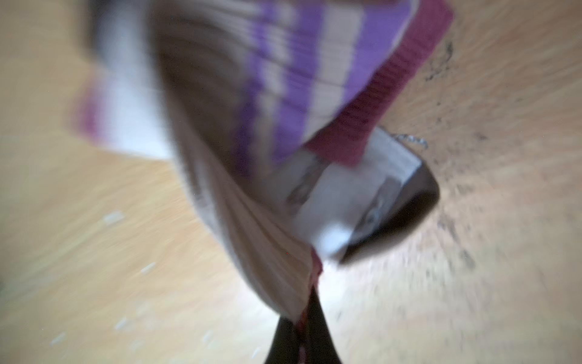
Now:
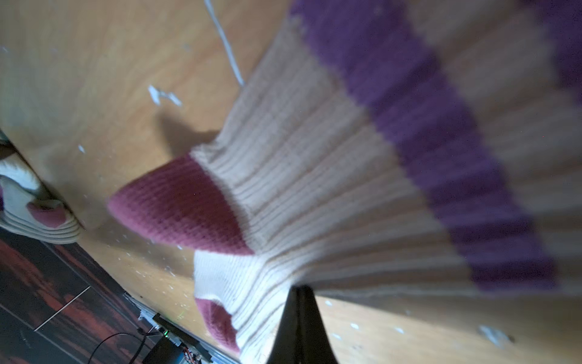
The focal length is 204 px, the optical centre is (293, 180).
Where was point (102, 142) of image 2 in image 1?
[79, 335]
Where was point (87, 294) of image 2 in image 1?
out of view
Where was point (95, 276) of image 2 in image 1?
out of view
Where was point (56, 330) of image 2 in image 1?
out of view
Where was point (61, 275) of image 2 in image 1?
out of view
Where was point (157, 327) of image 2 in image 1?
out of view
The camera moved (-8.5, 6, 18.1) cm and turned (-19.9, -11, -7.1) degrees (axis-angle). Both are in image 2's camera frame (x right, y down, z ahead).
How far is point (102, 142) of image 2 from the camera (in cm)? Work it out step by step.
Same point in image 1: (79, 335)
Lens distortion: small, but non-square pixels can throw off triangulation
Depth by eye ≈ 11.9 cm
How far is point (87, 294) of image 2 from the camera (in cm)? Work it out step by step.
Same point in image 1: out of view, so can't triangulate
Depth by eye ≈ 55.2 cm
